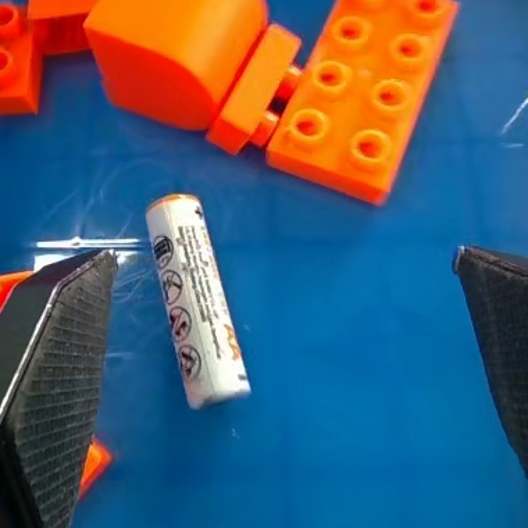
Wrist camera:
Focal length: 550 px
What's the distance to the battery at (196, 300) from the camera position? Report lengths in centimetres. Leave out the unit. 12.3
